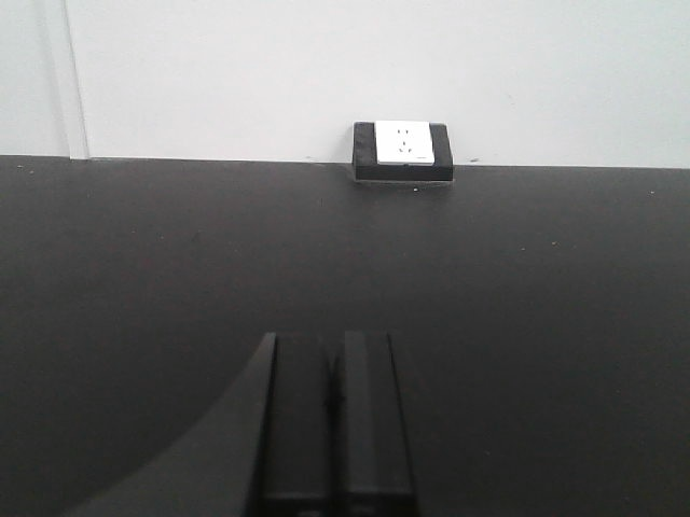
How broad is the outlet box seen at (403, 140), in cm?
Somewhere near 8.4 cm.
